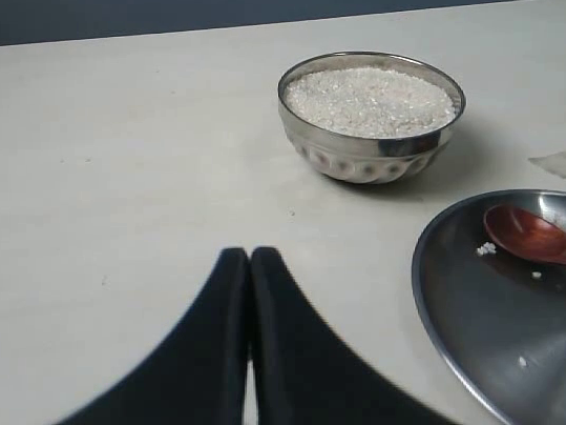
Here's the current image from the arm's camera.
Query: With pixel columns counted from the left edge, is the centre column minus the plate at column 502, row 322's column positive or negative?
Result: negative
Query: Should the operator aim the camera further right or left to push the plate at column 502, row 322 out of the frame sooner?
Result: left
